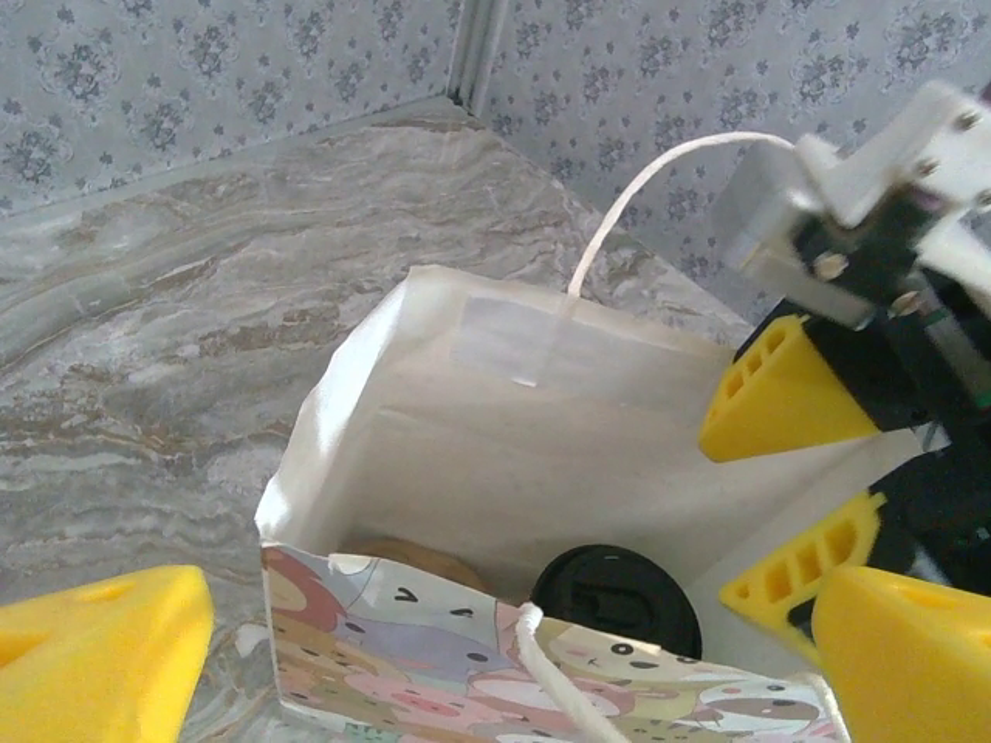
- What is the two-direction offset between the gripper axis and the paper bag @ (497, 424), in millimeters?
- left: 6 mm and down: 68 mm
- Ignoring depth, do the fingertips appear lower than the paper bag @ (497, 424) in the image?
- yes
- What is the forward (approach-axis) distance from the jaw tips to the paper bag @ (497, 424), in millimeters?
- 169 mm
